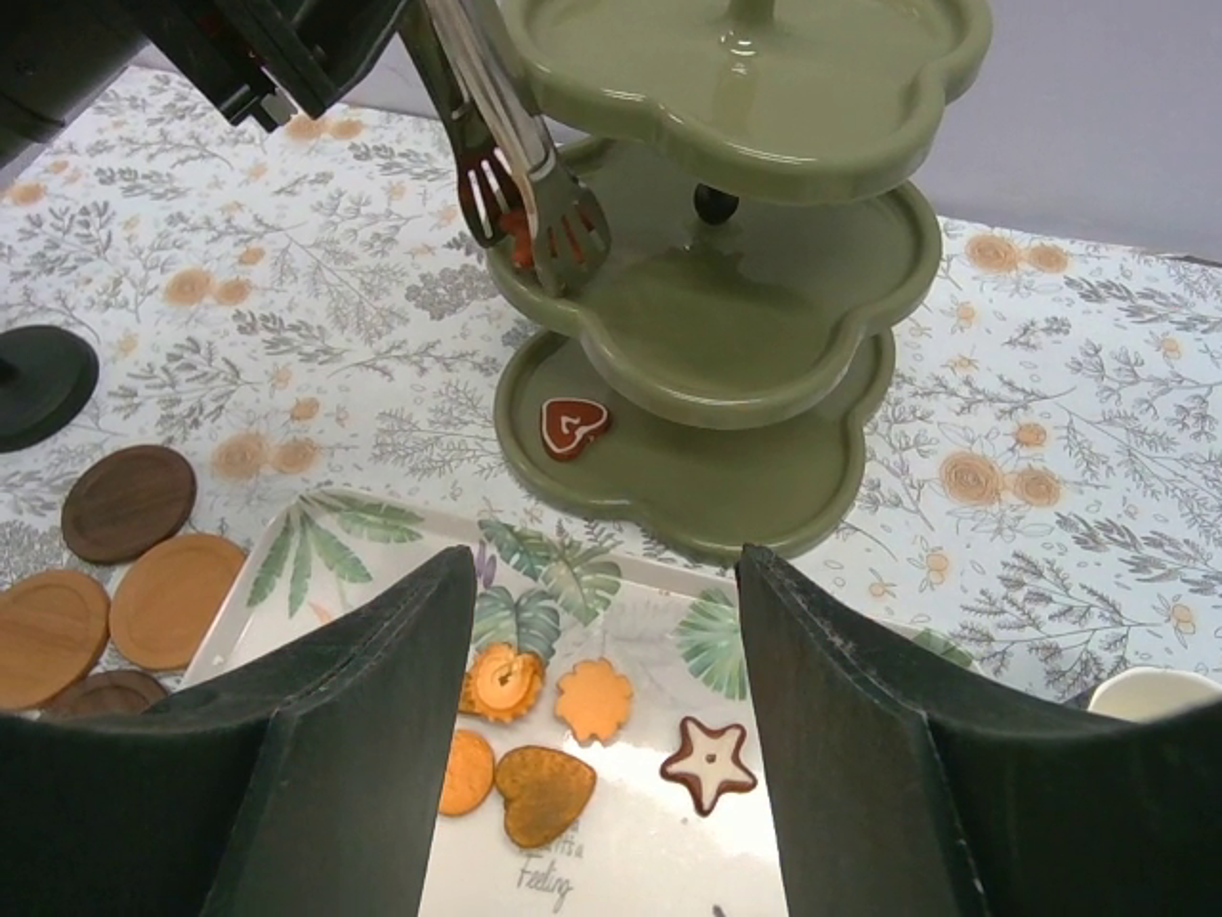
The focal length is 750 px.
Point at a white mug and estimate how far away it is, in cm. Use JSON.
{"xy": [1142, 696], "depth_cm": 31.3}
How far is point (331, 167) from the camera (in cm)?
66.7
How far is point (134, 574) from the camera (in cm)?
47.8
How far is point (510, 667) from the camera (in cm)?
41.6
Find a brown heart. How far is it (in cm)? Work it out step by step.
Location: (545, 784)
Opposite edges: (505, 802), (594, 783)
Apparent span = √((594 − 505)² + (802 − 783)²) = 91 px
Real span ≈ 4.8 cm
Distance from the camera = focal length × real span / apparent span = 750 × 4.8 / 91 = 39.6 cm
